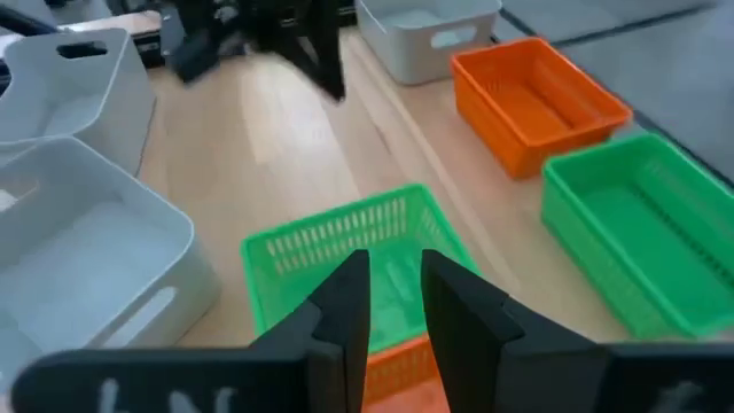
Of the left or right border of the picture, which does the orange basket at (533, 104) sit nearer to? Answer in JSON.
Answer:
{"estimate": "right"}
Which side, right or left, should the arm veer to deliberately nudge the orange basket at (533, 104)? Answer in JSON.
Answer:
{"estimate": "right"}
